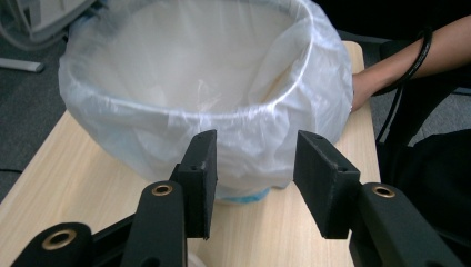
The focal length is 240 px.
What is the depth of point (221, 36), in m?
0.308
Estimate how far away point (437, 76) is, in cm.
45.4
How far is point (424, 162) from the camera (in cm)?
43.2
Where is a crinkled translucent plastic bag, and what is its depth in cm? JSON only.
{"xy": [180, 68], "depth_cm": 33.7}
